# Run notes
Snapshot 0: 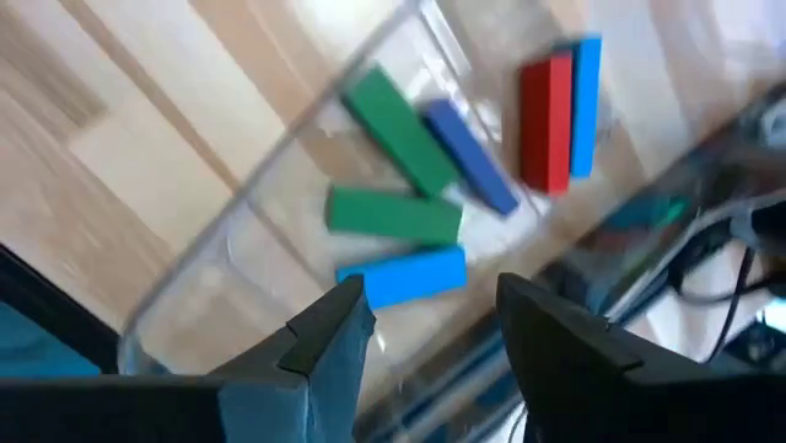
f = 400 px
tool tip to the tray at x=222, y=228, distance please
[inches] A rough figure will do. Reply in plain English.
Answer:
From the fingertips, the distance to the tray at x=222, y=228 comes to 6 in.
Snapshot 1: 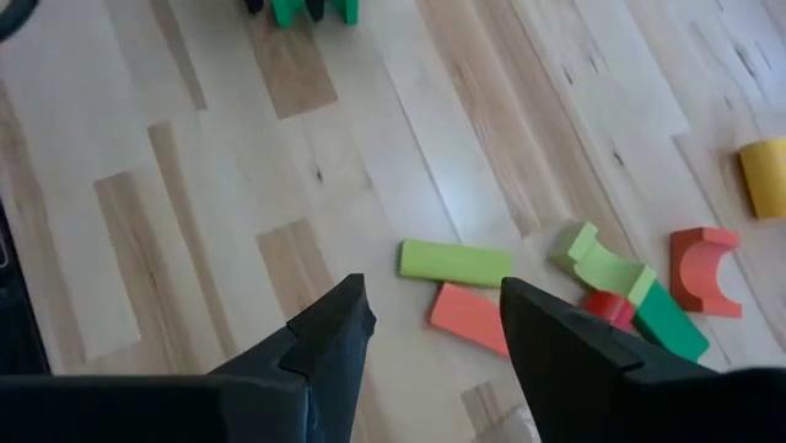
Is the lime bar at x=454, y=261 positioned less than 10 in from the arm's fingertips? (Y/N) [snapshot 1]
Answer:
Y
